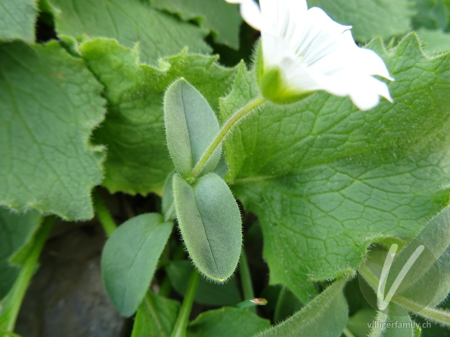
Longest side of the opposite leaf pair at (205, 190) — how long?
Looks like 3.7 centimetres.
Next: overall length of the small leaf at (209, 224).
Maybe 1.8 centimetres.
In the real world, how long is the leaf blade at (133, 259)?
Around 2.1 centimetres long.
